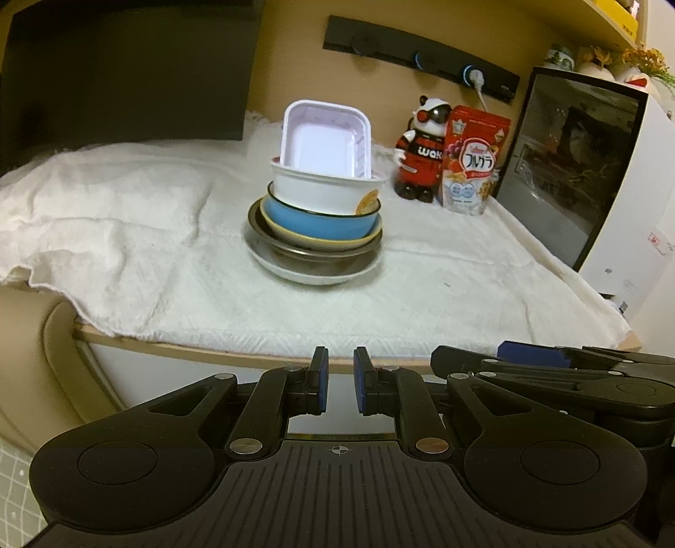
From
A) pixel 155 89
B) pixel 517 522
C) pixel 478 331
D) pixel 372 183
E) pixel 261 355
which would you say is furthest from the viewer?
pixel 155 89

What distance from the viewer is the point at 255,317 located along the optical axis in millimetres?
329

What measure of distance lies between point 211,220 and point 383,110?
489mm

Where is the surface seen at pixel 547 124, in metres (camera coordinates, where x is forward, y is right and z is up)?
(0.544, 0.473, 0.356)

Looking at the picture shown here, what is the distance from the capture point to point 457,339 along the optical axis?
0.364m

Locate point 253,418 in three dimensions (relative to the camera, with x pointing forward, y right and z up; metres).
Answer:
(0.072, -0.021, -0.034)

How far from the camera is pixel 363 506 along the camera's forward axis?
4.5 cm

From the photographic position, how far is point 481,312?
0.416 m

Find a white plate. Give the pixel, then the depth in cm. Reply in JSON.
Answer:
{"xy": [312, 276], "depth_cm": 36.3}

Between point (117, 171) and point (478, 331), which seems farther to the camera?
point (117, 171)

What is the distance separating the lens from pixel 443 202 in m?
0.697

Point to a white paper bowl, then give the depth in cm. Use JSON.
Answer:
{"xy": [321, 190], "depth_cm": 33.6}

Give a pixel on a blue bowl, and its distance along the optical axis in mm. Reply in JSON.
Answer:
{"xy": [312, 221], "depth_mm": 346}

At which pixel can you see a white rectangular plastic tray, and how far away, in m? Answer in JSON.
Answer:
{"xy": [327, 139], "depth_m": 0.407}

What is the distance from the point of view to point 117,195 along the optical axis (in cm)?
42.4

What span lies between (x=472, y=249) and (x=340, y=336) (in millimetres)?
354

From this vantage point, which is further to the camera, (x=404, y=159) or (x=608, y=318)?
(x=404, y=159)

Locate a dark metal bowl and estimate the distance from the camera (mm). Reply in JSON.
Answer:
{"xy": [295, 249], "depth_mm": 348}

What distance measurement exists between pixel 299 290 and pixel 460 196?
47.1 centimetres

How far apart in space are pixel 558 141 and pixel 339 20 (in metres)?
0.544

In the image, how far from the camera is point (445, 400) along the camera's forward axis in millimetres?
90

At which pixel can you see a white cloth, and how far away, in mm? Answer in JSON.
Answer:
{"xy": [127, 236], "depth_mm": 377}

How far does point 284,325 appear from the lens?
1.082 feet
